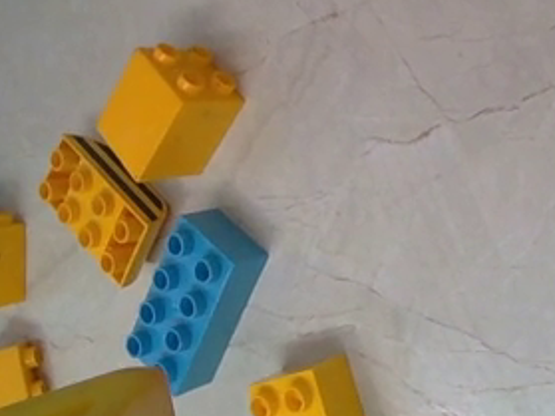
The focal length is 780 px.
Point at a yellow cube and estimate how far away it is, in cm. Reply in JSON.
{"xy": [176, 102], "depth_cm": 27.1}
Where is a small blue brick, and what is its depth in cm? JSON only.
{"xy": [205, 279], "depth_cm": 27.6}
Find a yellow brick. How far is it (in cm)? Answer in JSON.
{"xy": [307, 411], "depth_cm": 25.8}
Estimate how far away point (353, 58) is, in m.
0.268
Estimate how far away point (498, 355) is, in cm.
24.1
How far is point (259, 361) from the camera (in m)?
0.295
